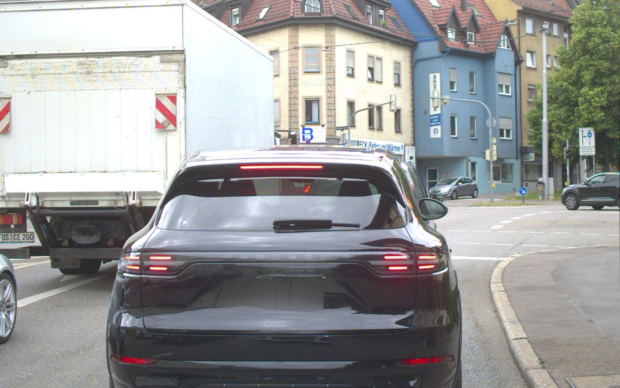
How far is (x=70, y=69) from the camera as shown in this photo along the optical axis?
13.4m

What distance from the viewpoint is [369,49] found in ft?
237

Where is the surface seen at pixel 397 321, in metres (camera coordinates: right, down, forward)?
(0.45, 0.66, 5.61)

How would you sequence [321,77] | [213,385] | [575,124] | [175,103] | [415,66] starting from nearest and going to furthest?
1. [213,385]
2. [175,103]
3. [575,124]
4. [321,77]
5. [415,66]

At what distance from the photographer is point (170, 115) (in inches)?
517

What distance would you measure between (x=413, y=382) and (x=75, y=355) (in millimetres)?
4134

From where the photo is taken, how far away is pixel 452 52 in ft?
255

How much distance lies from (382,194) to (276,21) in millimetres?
66133

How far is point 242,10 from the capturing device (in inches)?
2920

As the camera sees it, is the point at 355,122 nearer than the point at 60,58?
No

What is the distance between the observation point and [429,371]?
557 centimetres

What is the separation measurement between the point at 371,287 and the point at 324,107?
64091mm

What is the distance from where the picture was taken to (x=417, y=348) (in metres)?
5.50

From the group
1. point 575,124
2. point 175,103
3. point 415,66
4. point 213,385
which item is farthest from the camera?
point 415,66

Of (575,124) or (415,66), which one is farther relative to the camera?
(415,66)

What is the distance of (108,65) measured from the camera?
523 inches

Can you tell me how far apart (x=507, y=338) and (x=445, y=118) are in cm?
6885

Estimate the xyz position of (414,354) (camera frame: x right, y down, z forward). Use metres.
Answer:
(0.54, 0.83, 5.66)

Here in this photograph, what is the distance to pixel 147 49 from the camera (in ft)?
43.5

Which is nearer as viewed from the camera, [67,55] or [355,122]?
[67,55]

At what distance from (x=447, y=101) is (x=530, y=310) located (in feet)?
174

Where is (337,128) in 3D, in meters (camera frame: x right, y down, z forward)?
(1.84, -3.83, 69.04)

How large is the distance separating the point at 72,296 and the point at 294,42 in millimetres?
57490
